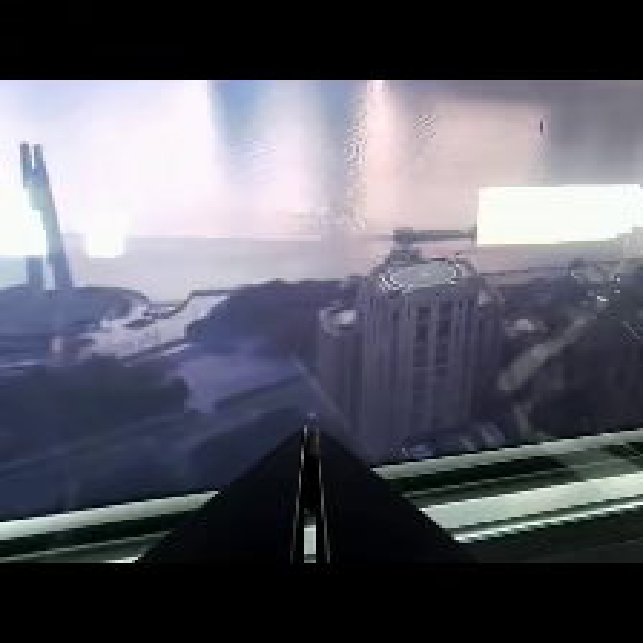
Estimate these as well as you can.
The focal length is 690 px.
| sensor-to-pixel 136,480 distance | 487 mm. |
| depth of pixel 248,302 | 461 mm. |
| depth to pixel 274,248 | 451 mm. |
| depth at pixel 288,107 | 421 mm. |
